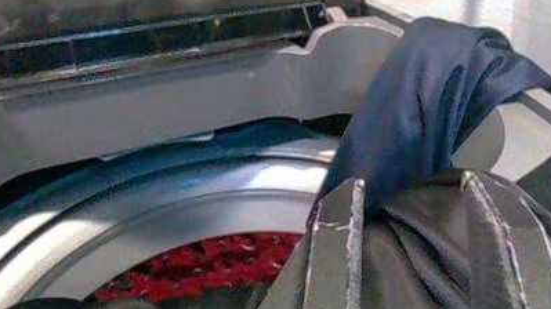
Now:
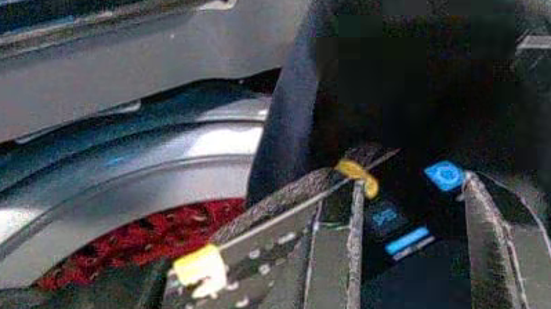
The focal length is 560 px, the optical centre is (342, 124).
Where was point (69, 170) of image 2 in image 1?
[139, 190]
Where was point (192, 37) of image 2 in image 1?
[268, 78]
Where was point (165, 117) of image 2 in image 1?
[233, 149]
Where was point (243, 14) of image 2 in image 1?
[319, 60]
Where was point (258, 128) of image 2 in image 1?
[320, 168]
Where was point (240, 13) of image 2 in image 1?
[316, 59]
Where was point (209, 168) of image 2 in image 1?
[266, 201]
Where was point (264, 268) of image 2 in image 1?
hidden
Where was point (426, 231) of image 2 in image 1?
hidden
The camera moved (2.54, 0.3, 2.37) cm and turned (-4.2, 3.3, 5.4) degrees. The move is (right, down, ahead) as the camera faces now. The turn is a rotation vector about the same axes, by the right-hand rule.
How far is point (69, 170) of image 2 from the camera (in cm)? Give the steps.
Same point in image 1: (139, 190)
Lens distortion: small
Without the rotation = (139, 190) rotated by (4.2, -3.3, -5.4) degrees = (109, 170)
Parallax in x = 109 - 69 = 40 px
Pixels from centre = 109 - 342 = -233 px
Depth = (focal length · move right - pixels from centre · move ahead) / parallax = (560 · 2.54 - (-233) · 2.37) / 40 = (1422.4 - (-552.21)) / 40 = 1974.61 / 40 = 49.4 cm
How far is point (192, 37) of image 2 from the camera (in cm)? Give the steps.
Same point in image 1: (268, 78)
Lens distortion: small
Without the rotation = (268, 78) rotated by (4.2, -3.3, -5.4) degrees = (228, 45)
Parallax in x = 228 - 192 = 36 px
Pixels from centre = 228 - 342 = -114 px
Depth = (focal length · move right - pixels from centre · move ahead) / parallax = (560 · 2.54 - (-114) · 2.37) / 36 = (1422.4 - (-270.18)) / 36 = 1692.58 / 36 = 47.0 cm
